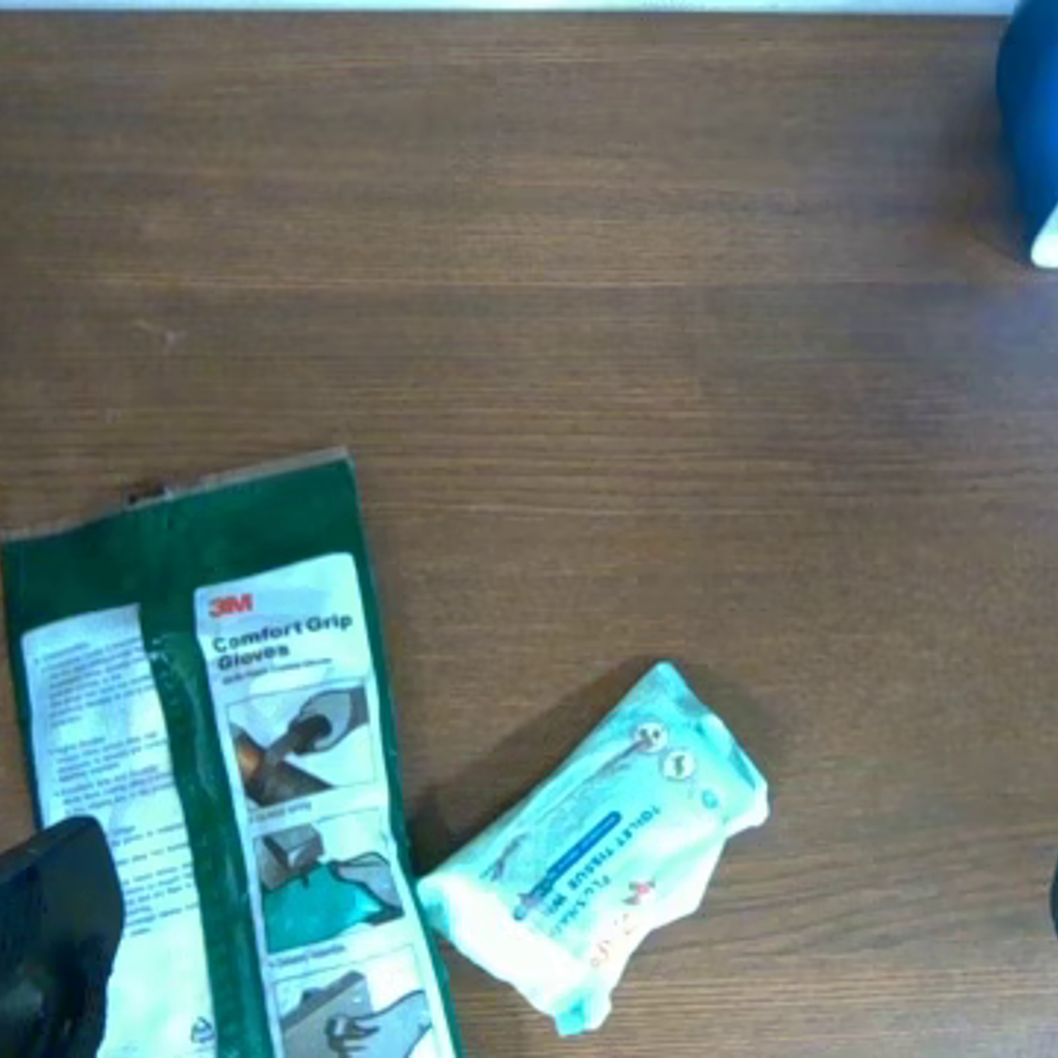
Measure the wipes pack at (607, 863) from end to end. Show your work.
Real span ≈ 11.5 cm
Endpoints: (489, 972), (736, 746)
Span in pixels = √((736 − 489)² + (972 − 746)²) = 335 px
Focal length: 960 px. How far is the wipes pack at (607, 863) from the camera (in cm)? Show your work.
Depth = focal length × real span / span in pixels = 960 × 11.5 / 335 = 33.0 cm
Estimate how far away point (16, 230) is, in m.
0.41
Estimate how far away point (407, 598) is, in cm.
37.6
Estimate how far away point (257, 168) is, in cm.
42.1
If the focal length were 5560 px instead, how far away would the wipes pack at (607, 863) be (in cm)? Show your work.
Depth = focal length × real span / span in pixels = 5560 × 11.5 / 335 = 190.9 cm
